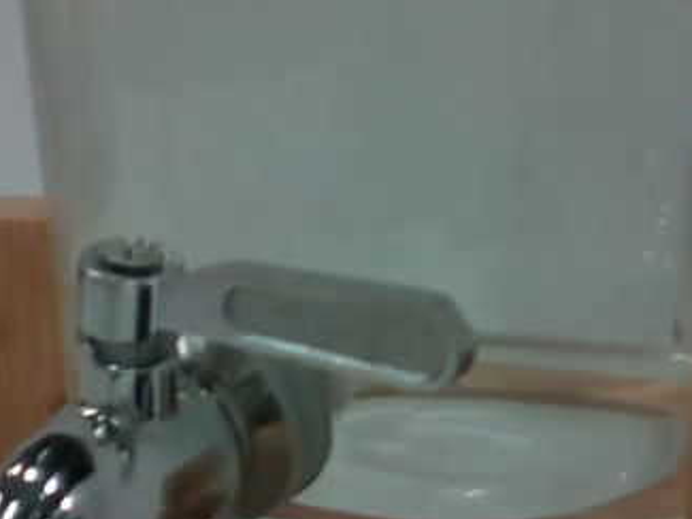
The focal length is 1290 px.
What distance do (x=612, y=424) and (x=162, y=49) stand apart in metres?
0.12

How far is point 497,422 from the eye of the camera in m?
0.25

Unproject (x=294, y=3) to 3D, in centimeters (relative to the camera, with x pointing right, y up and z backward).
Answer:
(-0.7, 3.5, -18.1)

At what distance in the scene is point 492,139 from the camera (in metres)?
0.19

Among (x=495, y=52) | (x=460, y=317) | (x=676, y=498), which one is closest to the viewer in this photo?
(x=460, y=317)

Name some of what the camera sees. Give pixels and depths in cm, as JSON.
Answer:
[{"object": "faucet", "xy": [135, 466], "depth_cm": 17.4}]

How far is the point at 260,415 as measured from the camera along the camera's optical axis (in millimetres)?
189

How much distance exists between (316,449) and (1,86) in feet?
1.54

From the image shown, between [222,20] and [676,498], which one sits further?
[676,498]

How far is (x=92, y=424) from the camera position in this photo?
6.89 inches

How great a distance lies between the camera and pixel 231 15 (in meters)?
0.19

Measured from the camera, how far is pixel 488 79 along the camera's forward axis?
18.5cm

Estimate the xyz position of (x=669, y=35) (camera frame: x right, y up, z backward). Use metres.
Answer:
(0.048, 0.033, -0.194)

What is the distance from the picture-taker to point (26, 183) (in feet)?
2.09

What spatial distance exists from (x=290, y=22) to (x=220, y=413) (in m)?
0.06

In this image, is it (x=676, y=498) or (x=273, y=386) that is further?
(x=676, y=498)

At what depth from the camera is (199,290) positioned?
0.538 ft

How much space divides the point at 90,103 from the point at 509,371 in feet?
0.35
